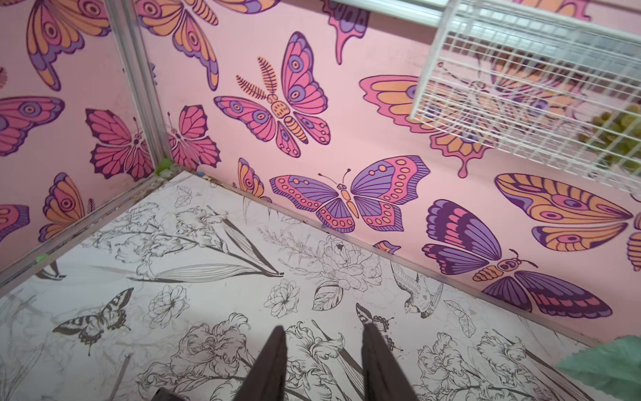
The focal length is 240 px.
Prompt: Along the viewing direction, how far away is the point at <447, 315>? Round it. Don't use digits.
Response: forty-five centimetres

Prompt: camera to the point at <223, 133> distance pls
Round it. Don't use digits.
Response: fifty-four centimetres

Prompt: How far does the camera sit from the point at <335, 134>? Round it. Don't use digits.
Response: forty-five centimetres

Prompt: Does the point at <237, 179> appear deeper in the image than the point at <388, 162>? (Y/N)
Response: Y

